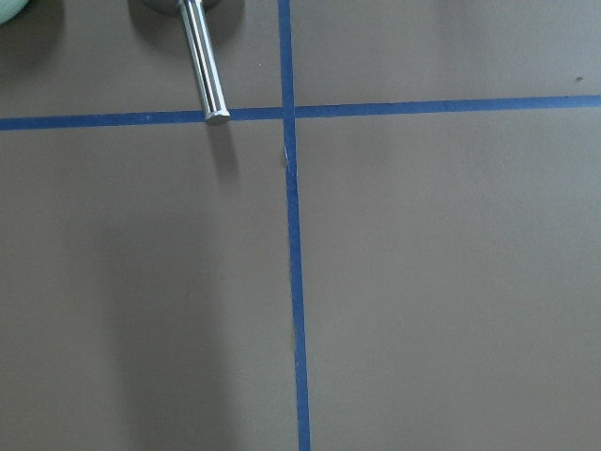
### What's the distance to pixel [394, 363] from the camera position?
about 376mm

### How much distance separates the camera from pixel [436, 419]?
about 379mm

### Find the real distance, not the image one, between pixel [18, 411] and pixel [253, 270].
about 229mm

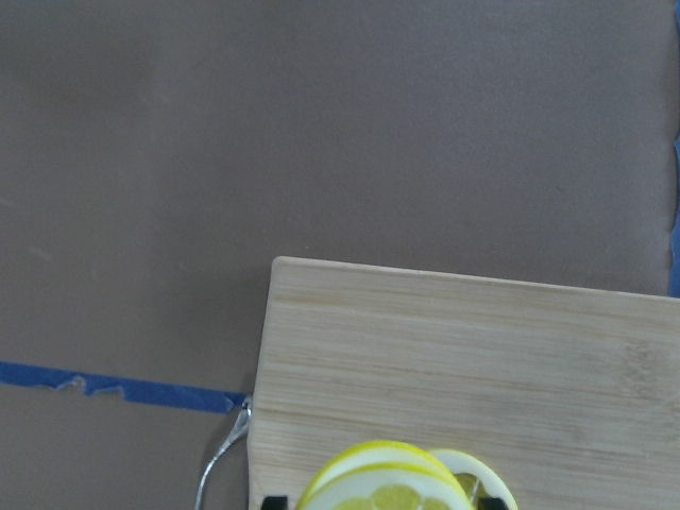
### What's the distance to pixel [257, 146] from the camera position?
about 248mm

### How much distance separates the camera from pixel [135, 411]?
about 232mm

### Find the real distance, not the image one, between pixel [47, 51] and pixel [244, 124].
about 117mm

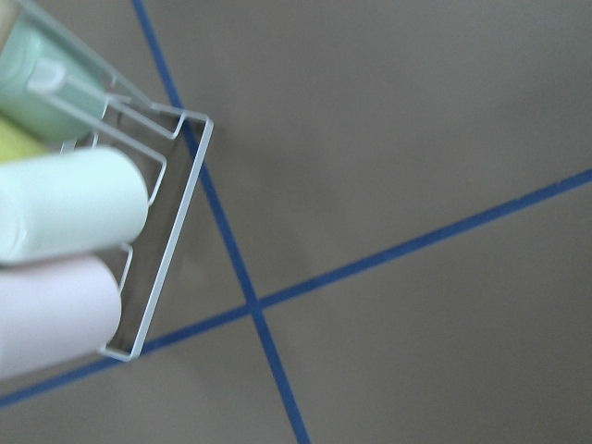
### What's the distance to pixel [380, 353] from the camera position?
about 344mm

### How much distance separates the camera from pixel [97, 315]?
about 271mm

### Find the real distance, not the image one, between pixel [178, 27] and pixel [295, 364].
about 331mm

